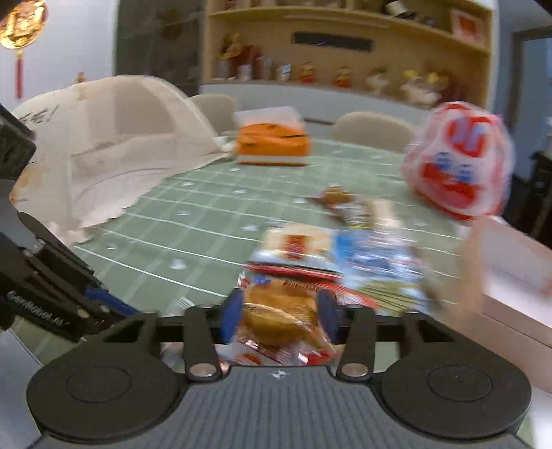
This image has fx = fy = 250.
Point (x=266, y=51) or point (x=333, y=171): which one is nearer the camera? Reply in plain English. Answer: Comparing point (x=266, y=51) with point (x=333, y=171), the nearer to the camera is point (x=333, y=171).
How far would I have to move to get from point (x=470, y=74) to point (x=459, y=168) in a straight line? Reply in plain English. Answer: The actual distance between point (x=470, y=74) and point (x=459, y=168) is close to 138.5 centimetres.
What is the distance between the camera and point (x=470, y=74)? Reply in plain English. Answer: Point (x=470, y=74) is at a depth of 101.0 centimetres.
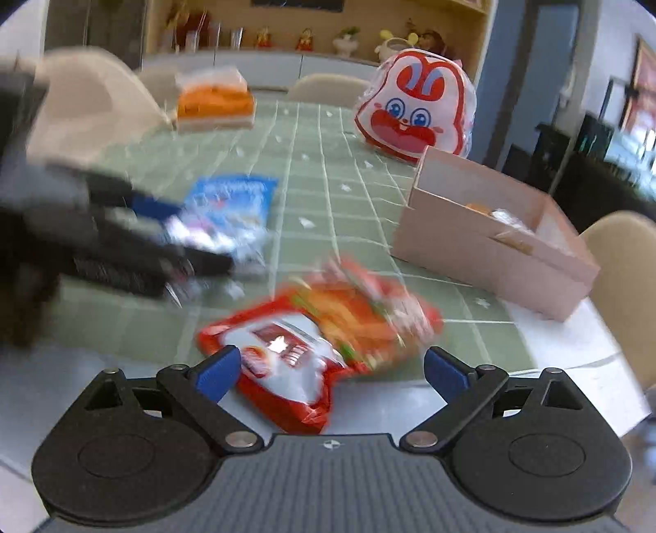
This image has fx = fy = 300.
Point (x=513, y=59) or point (x=424, y=183): which one is nearer the camera? Reply in plain English. Answer: Comparing point (x=513, y=59) with point (x=424, y=183), the nearer to the camera is point (x=424, y=183).
How far would I have to move to get from point (x=369, y=386) to point (x=325, y=255) in a straight line? Reply in plain English. Answer: The actual distance between point (x=369, y=386) and point (x=325, y=255) is close to 12.2 centimetres.
What is the distance between the camera and point (x=325, y=255)? Reply in plain English. Answer: Point (x=325, y=255) is at a depth of 25.6 centimetres.
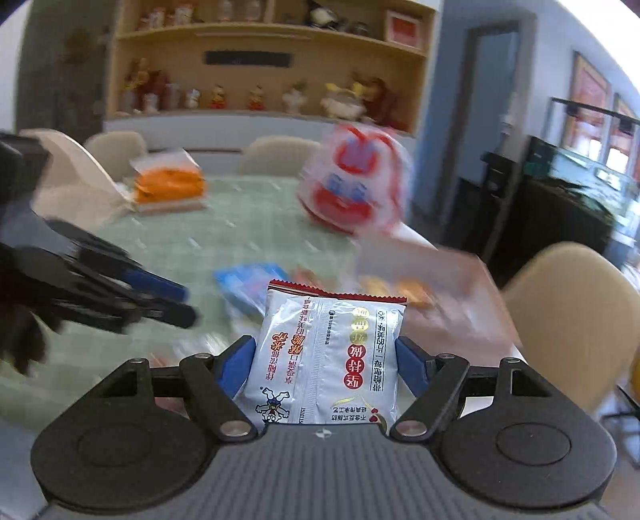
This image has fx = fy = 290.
Point (x=222, y=163) or point (x=462, y=224): which one is nearer the camera? Reply in plain English. Answer: Comparing point (x=222, y=163) with point (x=462, y=224), the nearer to the camera is point (x=222, y=163).
How far would I have to move to get from point (x=372, y=209) to point (x=111, y=88) in a straight line? Reply in plain English. Answer: The actual distance between point (x=372, y=209) and point (x=111, y=88) is close to 157.4 centimetres.
What is the distance between the camera and point (x=327, y=308)? Reply in plain English. Answer: Point (x=327, y=308) is at a depth of 13.6 centimetres.
